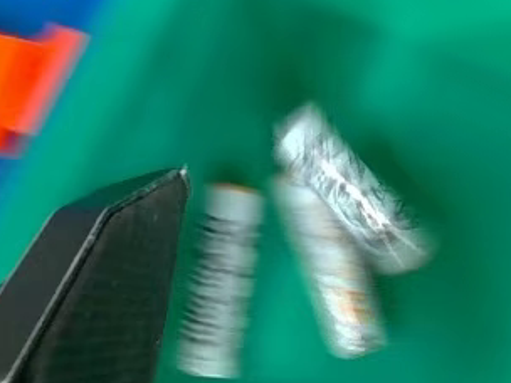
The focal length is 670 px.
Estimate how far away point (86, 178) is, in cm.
11.2
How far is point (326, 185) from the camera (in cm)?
17.2
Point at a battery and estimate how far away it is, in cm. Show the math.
Position in the image: (215, 316)
Endpoints: (206, 377), (237, 186)
Span in pixels = sqrt((237 - 206)^2 + (377 - 186)^2) = 193 px
Physical span ≈ 4.6 cm
Depth = focal length * physical span / span in pixels = 670 * 4.6 / 193 = 16.0 cm
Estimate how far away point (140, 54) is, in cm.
11.7
